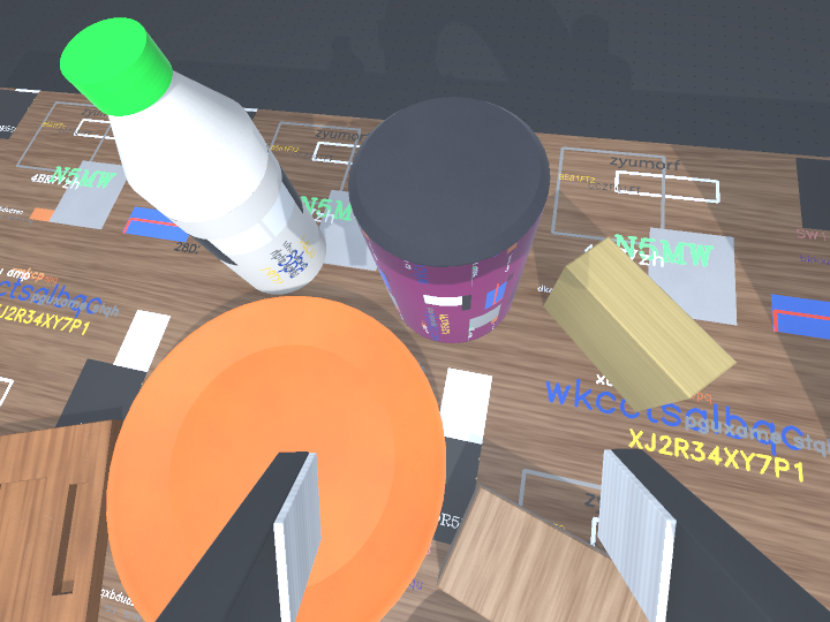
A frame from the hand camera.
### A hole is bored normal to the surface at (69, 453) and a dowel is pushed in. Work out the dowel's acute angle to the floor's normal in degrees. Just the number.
0

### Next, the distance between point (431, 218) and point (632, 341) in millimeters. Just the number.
105

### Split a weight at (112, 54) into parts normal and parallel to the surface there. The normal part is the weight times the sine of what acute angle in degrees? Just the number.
90

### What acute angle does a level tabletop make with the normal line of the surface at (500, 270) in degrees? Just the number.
0

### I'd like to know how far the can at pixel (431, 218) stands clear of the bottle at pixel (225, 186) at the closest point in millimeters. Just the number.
48

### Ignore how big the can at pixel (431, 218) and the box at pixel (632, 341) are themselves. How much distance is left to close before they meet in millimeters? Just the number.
18

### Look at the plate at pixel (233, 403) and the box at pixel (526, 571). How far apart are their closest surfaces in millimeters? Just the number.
9

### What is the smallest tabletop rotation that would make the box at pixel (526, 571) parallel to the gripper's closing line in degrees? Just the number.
28

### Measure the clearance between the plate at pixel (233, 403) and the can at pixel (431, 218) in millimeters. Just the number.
10

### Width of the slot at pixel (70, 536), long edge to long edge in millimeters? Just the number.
11

